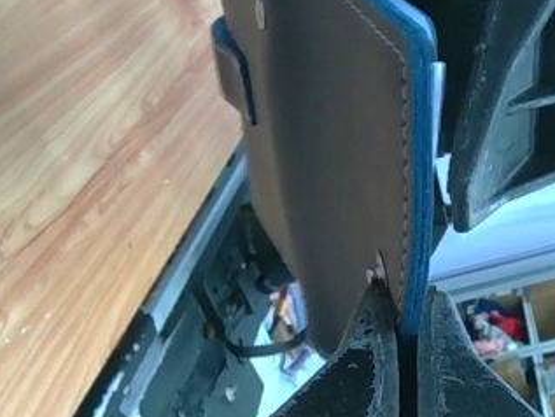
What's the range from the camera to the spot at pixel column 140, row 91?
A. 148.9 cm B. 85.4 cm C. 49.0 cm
C

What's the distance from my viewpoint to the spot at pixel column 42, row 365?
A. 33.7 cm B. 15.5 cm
A

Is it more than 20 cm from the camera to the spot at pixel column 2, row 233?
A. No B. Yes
B

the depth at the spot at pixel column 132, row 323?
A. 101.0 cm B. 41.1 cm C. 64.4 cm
B

